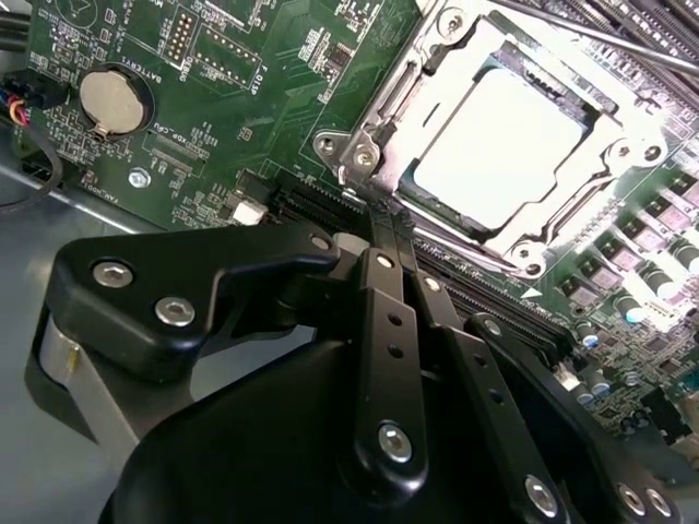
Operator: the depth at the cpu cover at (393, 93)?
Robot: 13.2 centimetres, roughly.
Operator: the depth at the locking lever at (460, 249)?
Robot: 16.5 centimetres, roughly.
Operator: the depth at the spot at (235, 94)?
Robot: 14.0 centimetres, roughly.
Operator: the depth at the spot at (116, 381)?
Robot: 6.7 centimetres, roughly.
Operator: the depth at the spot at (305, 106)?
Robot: 14.1 centimetres, roughly.
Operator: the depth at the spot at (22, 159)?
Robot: 14.5 centimetres, roughly.
